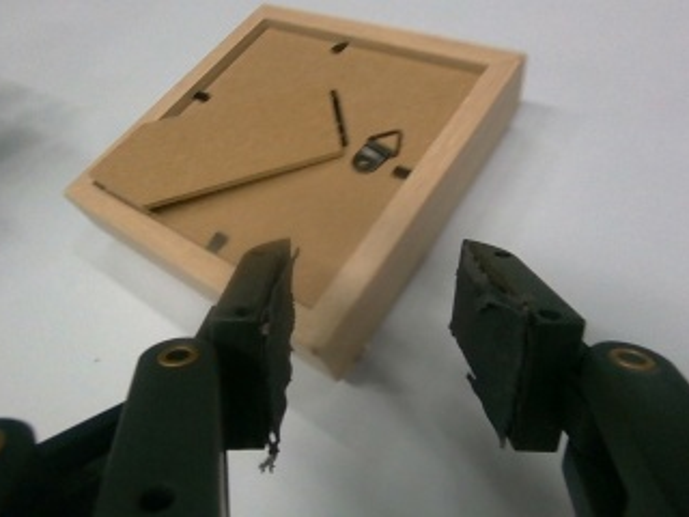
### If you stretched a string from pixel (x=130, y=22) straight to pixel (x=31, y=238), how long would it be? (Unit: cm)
16.6

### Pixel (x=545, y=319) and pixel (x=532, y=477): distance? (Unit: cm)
6.8

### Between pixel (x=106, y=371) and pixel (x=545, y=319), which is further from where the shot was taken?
pixel (x=106, y=371)

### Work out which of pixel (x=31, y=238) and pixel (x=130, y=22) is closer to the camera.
pixel (x=31, y=238)

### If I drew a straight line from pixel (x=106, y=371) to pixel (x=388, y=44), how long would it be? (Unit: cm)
15.5

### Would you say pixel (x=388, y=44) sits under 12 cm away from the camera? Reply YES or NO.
NO

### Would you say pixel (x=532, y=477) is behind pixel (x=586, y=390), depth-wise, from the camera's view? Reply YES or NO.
YES

